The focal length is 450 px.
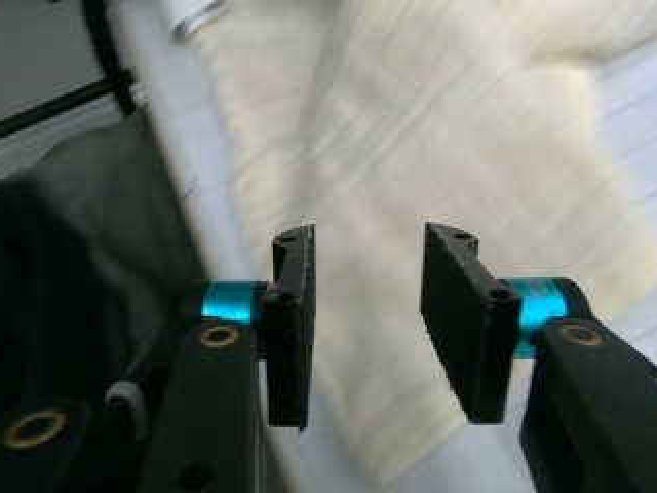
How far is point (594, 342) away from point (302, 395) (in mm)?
46

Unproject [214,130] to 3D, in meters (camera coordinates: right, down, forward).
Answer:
(-0.057, -0.058, 0.223)

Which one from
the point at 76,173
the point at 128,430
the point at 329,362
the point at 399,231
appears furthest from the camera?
the point at 76,173

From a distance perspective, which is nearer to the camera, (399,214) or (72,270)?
(399,214)

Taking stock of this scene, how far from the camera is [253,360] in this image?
0.062 metres

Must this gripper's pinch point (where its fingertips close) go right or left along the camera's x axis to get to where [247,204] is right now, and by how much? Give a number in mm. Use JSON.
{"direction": "left", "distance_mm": 43}

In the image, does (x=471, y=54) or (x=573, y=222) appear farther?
(x=471, y=54)

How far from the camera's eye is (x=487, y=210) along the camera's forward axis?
175 mm

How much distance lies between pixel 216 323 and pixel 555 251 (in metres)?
0.136

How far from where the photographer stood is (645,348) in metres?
0.140

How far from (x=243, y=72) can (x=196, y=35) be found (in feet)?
0.180

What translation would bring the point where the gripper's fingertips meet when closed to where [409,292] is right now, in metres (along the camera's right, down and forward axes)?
(0.022, 0.010, 0.050)

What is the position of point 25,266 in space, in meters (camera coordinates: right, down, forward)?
(-0.165, 0.011, 0.239)

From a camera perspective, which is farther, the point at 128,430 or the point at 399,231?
the point at 399,231

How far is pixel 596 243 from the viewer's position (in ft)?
0.529

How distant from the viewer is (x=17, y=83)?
1.400m

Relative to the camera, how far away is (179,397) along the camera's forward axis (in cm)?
5.5

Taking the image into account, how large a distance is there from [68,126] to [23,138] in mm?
144

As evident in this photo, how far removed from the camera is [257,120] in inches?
8.77

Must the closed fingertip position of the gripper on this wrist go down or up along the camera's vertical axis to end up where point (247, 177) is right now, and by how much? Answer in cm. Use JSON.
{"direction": "up", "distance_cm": 3.8}

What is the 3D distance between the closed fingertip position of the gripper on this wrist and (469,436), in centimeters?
6.6

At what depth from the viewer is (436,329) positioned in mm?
94

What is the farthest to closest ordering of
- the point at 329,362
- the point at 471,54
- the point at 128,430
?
the point at 471,54
the point at 329,362
the point at 128,430

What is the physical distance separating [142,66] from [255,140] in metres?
0.106

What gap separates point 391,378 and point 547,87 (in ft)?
0.502

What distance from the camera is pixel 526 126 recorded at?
0.194m

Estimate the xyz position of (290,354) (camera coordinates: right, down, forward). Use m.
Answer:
(-0.006, 0.017, 0.072)
